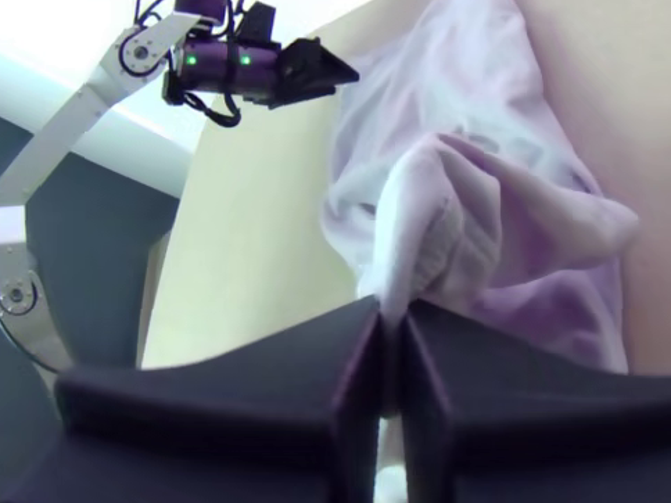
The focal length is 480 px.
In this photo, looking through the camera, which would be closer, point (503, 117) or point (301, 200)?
point (503, 117)

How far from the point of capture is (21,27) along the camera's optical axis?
0.82m

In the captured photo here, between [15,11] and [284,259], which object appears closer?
[284,259]

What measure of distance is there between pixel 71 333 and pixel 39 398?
28.5 centimetres

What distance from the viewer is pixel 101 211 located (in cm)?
167.5

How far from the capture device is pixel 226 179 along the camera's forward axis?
29.14 inches

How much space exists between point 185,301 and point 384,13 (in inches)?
20.41

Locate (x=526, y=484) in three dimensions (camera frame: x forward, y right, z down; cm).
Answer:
(3.8, 1.7, 2.2)

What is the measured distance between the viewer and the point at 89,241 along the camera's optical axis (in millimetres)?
1641

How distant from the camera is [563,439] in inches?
1.48

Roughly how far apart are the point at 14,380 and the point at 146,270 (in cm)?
69.5

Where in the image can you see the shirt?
(442, 212)

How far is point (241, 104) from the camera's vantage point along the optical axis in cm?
79.2

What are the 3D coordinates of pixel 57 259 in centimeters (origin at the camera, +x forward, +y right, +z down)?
(156.1, -103.6, 6.6)

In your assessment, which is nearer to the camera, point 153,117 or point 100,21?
point 100,21

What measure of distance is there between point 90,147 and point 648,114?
1707mm

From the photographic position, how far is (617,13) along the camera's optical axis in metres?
0.29

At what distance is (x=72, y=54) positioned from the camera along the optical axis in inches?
35.69
